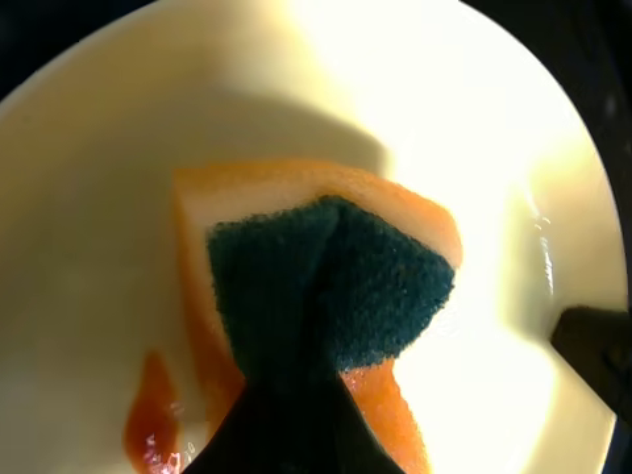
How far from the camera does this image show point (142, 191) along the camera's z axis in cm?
9.1

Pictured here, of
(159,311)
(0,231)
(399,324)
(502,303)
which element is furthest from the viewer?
(502,303)

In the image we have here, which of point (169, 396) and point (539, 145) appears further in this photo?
point (539, 145)

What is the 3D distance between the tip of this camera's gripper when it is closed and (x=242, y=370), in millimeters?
13

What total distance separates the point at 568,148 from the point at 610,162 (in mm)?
56

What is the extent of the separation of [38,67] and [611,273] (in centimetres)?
16.1

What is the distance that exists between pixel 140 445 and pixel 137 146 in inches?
2.61

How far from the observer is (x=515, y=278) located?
0.137 metres

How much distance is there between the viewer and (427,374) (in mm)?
131

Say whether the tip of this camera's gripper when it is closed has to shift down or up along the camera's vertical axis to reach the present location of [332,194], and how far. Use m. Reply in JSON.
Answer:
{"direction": "up", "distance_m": 0.045}

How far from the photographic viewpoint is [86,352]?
88 mm

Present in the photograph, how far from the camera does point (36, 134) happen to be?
7.3 cm

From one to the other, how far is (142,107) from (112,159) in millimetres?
12

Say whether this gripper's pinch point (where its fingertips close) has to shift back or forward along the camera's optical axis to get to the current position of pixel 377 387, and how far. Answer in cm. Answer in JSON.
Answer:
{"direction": "forward", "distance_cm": 2.2}

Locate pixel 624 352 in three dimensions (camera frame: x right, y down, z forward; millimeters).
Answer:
(91, 34, 128)

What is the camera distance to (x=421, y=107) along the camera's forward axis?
4.52 inches

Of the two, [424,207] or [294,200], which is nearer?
[294,200]

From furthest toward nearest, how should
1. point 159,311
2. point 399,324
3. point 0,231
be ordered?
point 399,324 → point 159,311 → point 0,231

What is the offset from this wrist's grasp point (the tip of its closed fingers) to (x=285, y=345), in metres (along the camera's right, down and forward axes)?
(-0.003, -0.010, 0.002)

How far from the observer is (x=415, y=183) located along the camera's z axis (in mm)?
123

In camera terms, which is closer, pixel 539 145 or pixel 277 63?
pixel 277 63

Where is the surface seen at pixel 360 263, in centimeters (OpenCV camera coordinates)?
(1.1, 0.7, 10.8)

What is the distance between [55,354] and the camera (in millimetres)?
85

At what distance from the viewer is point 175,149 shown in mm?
93

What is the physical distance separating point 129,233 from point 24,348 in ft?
0.099

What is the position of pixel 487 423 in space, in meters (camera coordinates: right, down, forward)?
(0.057, 0.062, 0.144)
